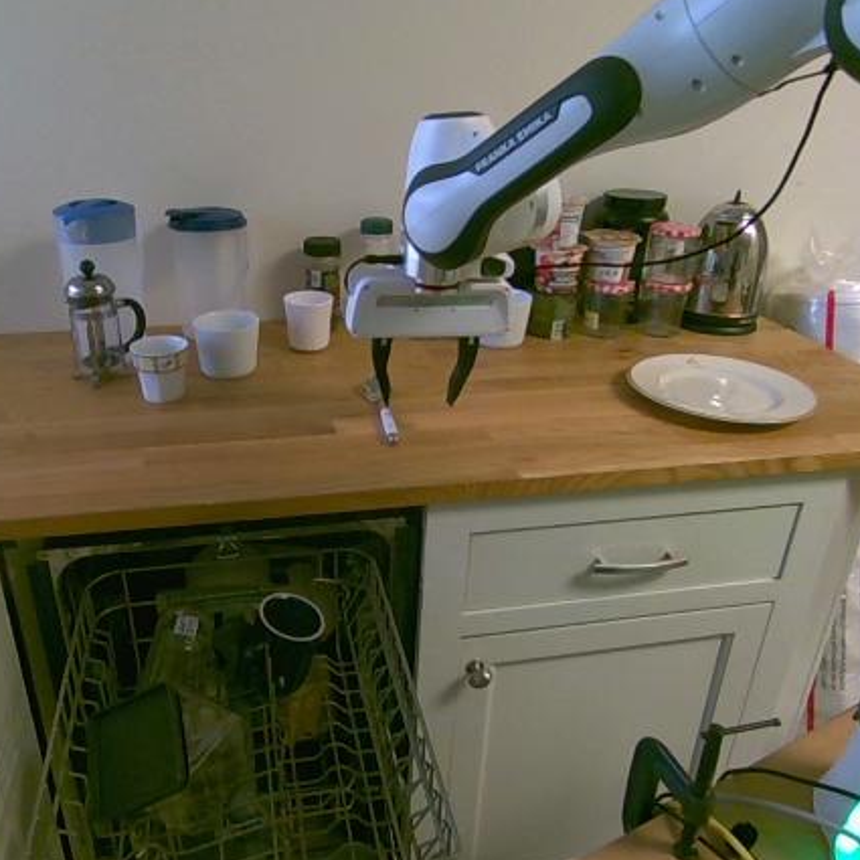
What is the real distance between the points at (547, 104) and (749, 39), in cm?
15.0
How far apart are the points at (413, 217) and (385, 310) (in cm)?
18.5
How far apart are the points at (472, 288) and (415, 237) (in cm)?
17.7
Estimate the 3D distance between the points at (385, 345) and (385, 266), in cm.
9.7
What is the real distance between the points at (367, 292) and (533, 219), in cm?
21.0
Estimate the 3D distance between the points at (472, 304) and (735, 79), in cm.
39.1
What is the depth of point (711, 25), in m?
0.592
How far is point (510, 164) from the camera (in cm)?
70.1
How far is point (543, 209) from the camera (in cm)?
80.7
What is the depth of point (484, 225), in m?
0.740
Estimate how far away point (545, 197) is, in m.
0.806
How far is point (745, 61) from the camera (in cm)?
59.5
